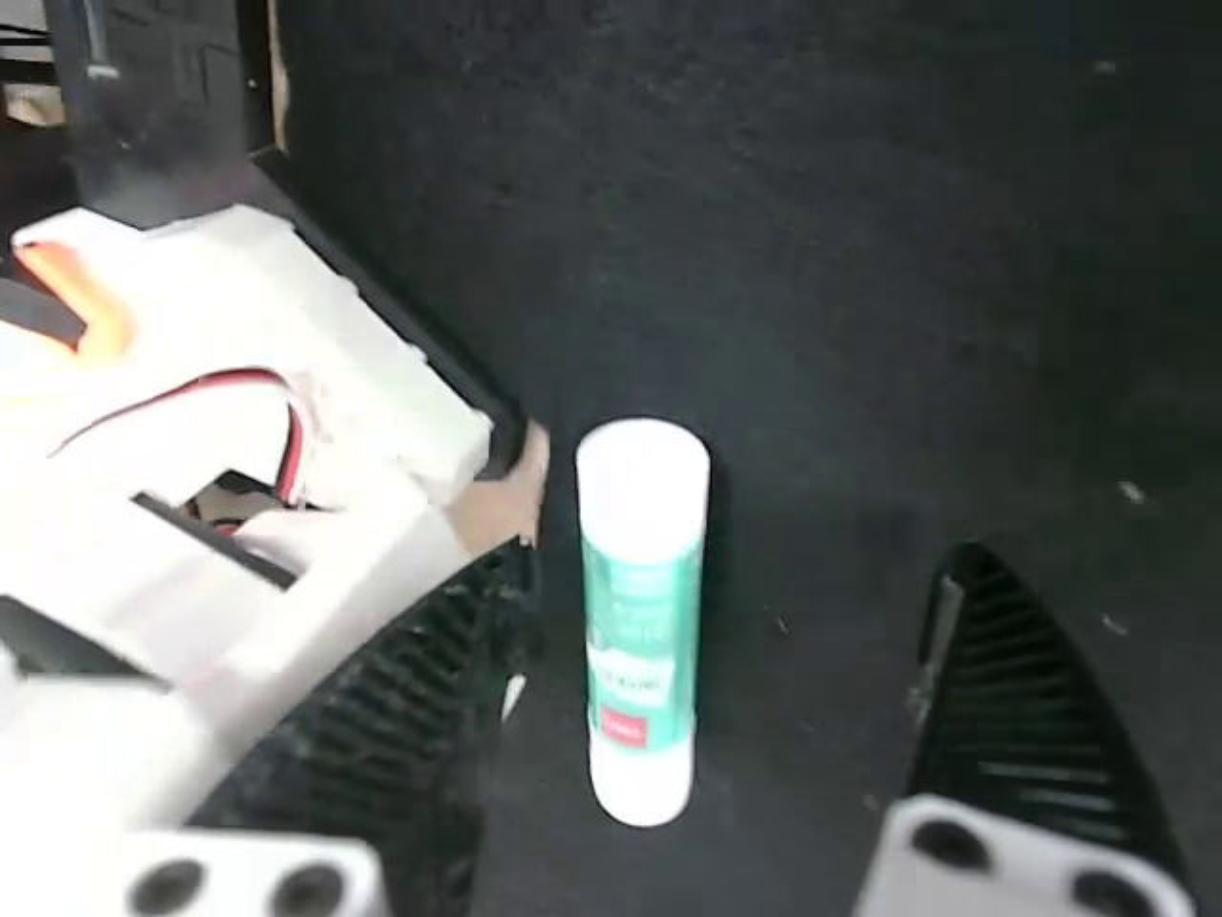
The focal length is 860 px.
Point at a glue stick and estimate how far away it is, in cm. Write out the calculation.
Pixel: (642, 614)
Opposite edges: (585, 622), (699, 622)
Size in the image = 699 − 585 = 114 px
Physical size ≈ 2.0 cm
Distance = focal length × physical size / size in the image = 860 × 2.0 / 114 = 15.1 cm
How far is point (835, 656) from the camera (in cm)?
15.4
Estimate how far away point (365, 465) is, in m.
0.141
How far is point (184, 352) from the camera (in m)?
0.139
